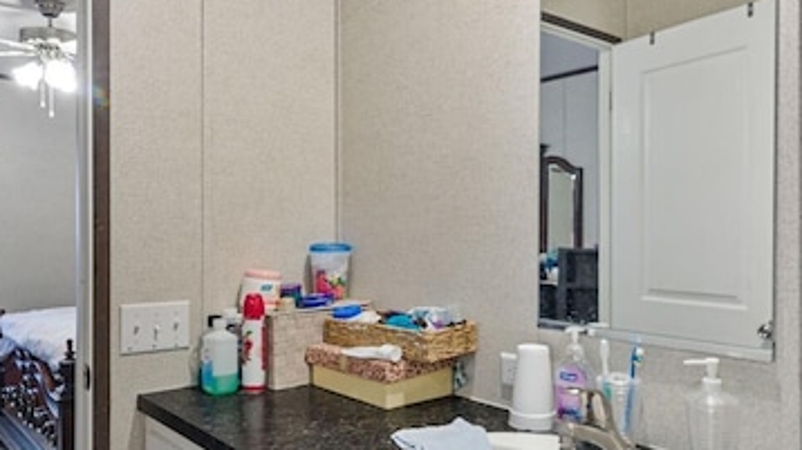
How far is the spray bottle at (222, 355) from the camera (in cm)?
159.5
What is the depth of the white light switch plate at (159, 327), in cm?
159.3
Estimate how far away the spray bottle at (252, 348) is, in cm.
161.2
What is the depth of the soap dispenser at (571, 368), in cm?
124.0
